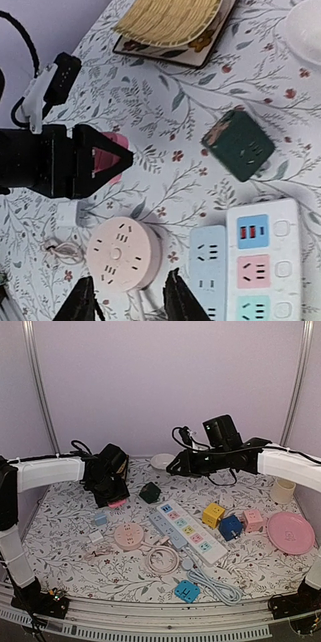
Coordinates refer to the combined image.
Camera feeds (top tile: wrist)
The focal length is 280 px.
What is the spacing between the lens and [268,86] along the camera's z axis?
36.0cm

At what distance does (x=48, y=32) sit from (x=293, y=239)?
66.2 cm

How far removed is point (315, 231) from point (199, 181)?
0.159 meters

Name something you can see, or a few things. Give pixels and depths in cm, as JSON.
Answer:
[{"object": "round pink outlet disc", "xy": [123, 253], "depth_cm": 34.4}]

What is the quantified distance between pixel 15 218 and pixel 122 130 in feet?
0.933

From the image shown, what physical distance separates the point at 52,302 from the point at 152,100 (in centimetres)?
36.8

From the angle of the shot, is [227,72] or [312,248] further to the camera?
[227,72]

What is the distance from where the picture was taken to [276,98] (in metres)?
0.349

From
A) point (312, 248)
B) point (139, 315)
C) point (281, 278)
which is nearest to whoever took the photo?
point (281, 278)

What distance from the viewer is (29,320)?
1.328ft

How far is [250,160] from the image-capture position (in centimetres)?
29.1

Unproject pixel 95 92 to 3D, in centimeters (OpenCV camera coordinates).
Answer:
(-12.3, -13.0, 52.1)

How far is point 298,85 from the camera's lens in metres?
0.339

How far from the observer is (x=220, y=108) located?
38.5 centimetres

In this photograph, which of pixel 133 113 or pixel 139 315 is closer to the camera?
pixel 139 315

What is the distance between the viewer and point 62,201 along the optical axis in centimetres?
46.1

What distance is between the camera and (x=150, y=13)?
48.9 centimetres

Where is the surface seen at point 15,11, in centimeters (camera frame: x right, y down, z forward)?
(-32.4, -34.0, 52.0)
